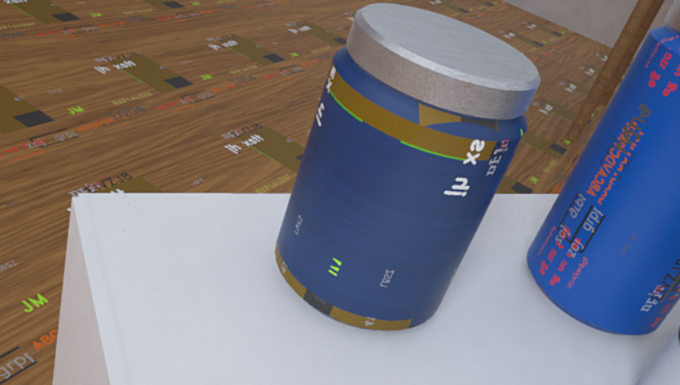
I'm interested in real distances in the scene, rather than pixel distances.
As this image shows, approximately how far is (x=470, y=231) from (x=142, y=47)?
1.078 m

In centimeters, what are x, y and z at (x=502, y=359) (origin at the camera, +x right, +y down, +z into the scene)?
(7.0, 7.2, 28.2)

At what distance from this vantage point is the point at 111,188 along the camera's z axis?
32.21 inches

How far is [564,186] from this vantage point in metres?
0.329

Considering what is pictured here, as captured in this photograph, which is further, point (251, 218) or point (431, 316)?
point (251, 218)

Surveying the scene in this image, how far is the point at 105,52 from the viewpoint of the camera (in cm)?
114.4

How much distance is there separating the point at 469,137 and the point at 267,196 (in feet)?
0.467

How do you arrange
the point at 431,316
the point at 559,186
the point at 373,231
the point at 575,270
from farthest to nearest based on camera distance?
the point at 559,186 > the point at 575,270 > the point at 431,316 > the point at 373,231

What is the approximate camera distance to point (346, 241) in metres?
0.247

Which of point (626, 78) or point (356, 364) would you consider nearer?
point (356, 364)

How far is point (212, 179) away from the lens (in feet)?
2.969

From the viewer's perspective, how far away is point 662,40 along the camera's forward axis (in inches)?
10.90

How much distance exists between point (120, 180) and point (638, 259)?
68.7 cm

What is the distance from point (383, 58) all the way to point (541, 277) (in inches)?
6.51

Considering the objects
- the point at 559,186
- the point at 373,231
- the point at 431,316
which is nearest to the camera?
the point at 373,231

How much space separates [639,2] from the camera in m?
1.333

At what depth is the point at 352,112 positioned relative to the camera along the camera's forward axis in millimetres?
230

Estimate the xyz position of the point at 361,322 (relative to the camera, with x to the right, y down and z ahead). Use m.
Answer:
(0.009, 0.052, 0.263)

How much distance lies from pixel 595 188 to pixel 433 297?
9.7 centimetres

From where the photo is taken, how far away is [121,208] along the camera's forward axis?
29.2 centimetres

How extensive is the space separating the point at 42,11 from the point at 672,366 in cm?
124.1

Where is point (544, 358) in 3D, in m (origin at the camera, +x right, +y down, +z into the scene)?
(0.091, 0.074, 0.291)

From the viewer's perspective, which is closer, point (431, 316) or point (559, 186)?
point (431, 316)
